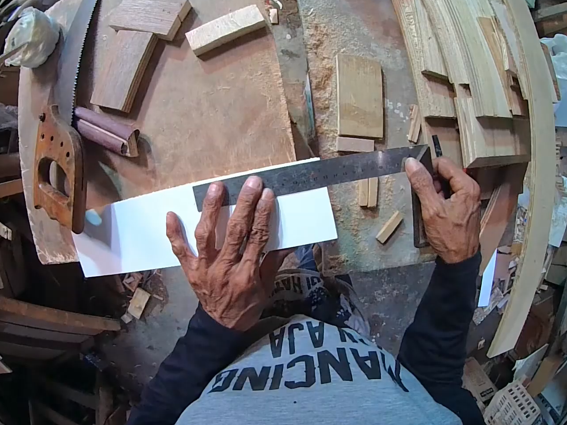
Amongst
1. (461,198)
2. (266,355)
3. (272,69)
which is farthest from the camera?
(266,355)

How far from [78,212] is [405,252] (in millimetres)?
434

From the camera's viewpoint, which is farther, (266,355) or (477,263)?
(266,355)

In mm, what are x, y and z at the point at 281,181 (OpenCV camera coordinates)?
(-2, -30, 259)

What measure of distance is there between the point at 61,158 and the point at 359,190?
0.37m

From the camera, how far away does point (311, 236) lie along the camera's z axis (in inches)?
10.61

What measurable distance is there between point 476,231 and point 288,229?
19.7cm

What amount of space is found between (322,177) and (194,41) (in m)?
0.19

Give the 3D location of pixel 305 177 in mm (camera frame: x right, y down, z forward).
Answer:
(21, -34, 258)

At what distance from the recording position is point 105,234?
262 mm

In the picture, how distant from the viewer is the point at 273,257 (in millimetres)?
276

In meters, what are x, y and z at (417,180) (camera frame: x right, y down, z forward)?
(0.134, -0.032, 0.246)

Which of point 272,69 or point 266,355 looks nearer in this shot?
point 272,69

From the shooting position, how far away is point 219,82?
253 millimetres

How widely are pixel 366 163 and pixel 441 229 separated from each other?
3.87 inches

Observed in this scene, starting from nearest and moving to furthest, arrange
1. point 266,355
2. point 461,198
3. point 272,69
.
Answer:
point 461,198, point 272,69, point 266,355

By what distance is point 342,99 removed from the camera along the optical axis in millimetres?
320

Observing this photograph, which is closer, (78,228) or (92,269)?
(78,228)

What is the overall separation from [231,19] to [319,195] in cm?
20.5

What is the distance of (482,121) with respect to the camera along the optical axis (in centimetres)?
24.6

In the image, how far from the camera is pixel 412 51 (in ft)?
0.95

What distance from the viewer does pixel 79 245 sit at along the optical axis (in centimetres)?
26.3

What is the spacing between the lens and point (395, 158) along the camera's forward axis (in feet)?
0.85
